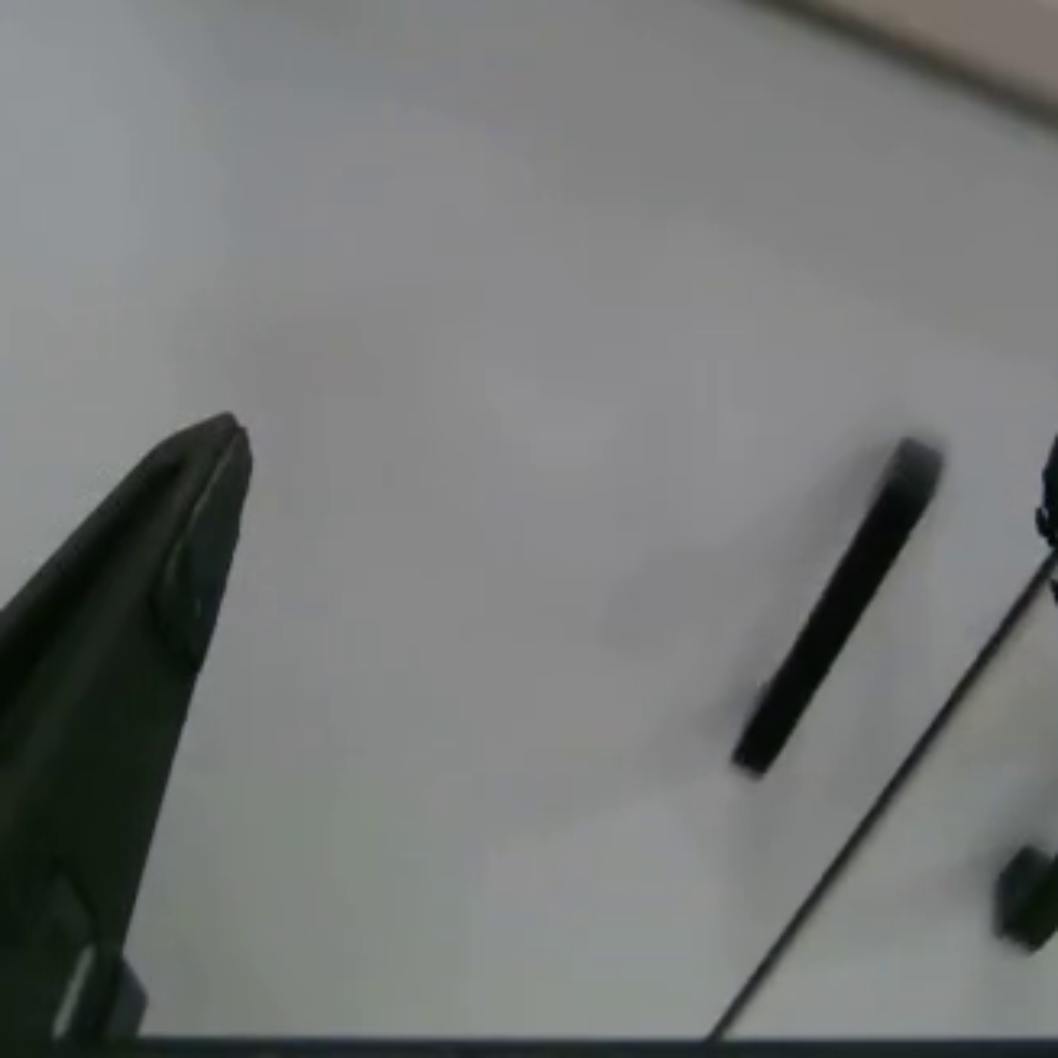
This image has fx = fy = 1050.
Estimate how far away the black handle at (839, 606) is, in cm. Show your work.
Actual size ~ 10.1 cm
Opposite edges: (749, 770), (931, 442)
Size in the image = sqrt((931 - 749)**2 + (770 - 442)**2) = 375 px
Distance = focal length * actual size / size in the image = 1050 * 10.1 / 375 = 28.3 cm
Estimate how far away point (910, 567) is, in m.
0.28
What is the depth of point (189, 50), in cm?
29.5
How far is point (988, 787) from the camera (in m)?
0.29
